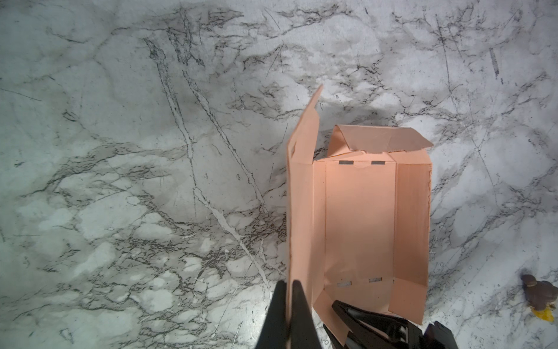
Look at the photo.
From the spot at pixel (349, 285), how far is the spot at pixel (183, 318) (cm)? A rough figure will do. Number only.
Answer:
19
Determine whether the spot at pixel (136, 134) is located at a distance greater than 29 centimetres from the camera. Return a boolean.
Answer:
false
If you stretched a string from the spot at pixel (347, 297) straight to the spot at pixel (136, 134), how long would it be (cm)? A rough figure will do. Number only.
Answer:
29
Q: distance between the spot at pixel (468, 311) and the spot at pixel (185, 267) (cm)? A rough figure will do. Number only.
Answer:
40
Is the spot at pixel (468, 311) in front of the spot at pixel (347, 297), as seen from the camera? Return a boolean.
Answer:
false
i need the depth for the spot at pixel (185, 267)
(in cm) A rough figure will do. Number only.
Answer:
21
How far off is the spot at pixel (183, 318) from whoever took this picture (cm)? A rough figure will do. Number only.
Answer:
21
